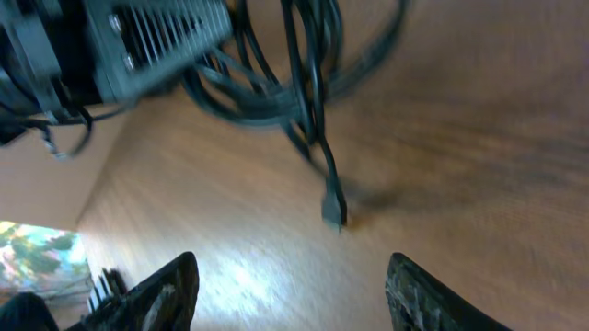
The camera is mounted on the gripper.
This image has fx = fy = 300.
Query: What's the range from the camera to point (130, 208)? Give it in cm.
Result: roughly 57.5 cm
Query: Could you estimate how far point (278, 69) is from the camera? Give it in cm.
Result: roughly 39.9 cm
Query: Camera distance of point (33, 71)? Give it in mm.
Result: roughly 151 mm
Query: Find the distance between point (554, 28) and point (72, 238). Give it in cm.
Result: roughly 285.3 cm
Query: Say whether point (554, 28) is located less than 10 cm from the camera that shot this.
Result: nope
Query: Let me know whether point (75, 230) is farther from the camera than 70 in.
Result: nope
